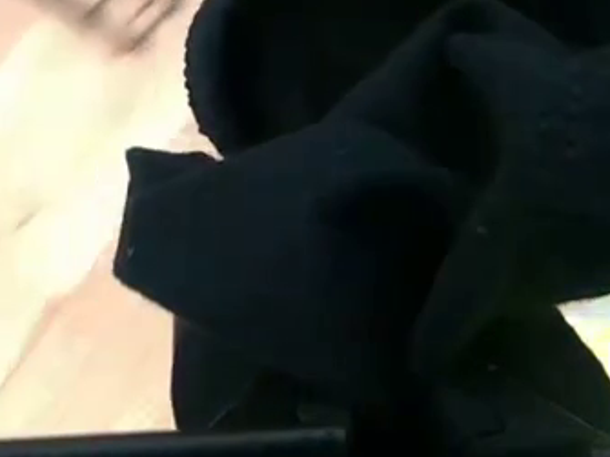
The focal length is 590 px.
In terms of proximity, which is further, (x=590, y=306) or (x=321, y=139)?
(x=590, y=306)

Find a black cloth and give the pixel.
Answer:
[485,150]

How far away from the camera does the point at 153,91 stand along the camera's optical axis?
10.57 inches

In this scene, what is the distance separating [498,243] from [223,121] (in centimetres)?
5.3

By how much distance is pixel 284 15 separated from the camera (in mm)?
111

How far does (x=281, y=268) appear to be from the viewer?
0.080m

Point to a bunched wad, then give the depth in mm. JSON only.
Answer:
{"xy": [448, 295], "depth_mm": 80}

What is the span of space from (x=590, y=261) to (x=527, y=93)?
0.99 inches

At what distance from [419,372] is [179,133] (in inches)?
8.36

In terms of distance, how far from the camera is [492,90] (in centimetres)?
8.5

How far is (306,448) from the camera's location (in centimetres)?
3.6

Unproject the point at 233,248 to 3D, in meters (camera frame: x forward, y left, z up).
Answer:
(0.082, 0.010, -0.003)

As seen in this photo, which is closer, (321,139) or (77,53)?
(321,139)

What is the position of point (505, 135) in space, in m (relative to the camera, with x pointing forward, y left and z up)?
(0.082, -0.028, 0.013)

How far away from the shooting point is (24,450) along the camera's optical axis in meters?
0.036

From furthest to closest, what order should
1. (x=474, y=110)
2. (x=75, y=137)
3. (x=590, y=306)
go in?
(x=75, y=137) > (x=590, y=306) > (x=474, y=110)

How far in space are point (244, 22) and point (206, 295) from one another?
0.056 m

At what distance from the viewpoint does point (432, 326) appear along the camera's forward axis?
8.0 centimetres

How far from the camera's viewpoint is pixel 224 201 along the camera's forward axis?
84mm
